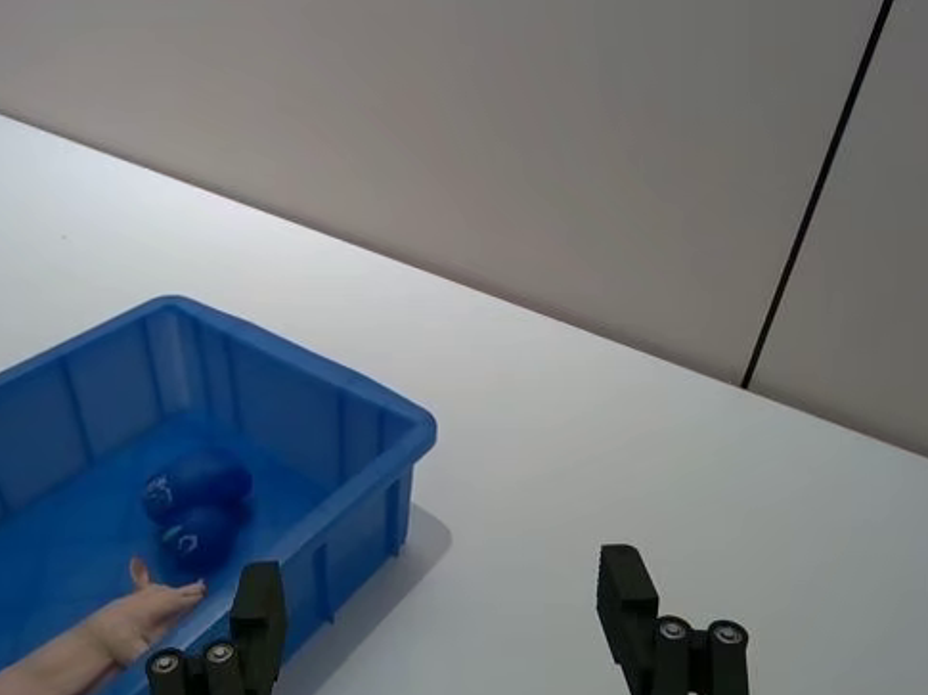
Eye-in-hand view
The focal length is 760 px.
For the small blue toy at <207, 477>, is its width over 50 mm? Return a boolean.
false
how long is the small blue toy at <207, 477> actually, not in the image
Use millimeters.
about 47 mm
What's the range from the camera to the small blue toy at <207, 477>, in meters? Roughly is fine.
about 0.33 m
